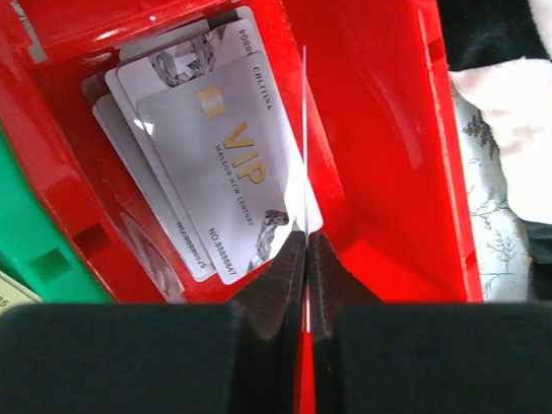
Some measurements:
> Report the distance the white card at (216,122) lies ahead of the fingertips along the gripper's heading. Use cm. Format: JSON
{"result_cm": 4.5}
> Where is the white card at (216,122) left-right relative to the gripper fingers, and how far in cm? Format: JSON Count left as positive.
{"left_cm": 3.7}
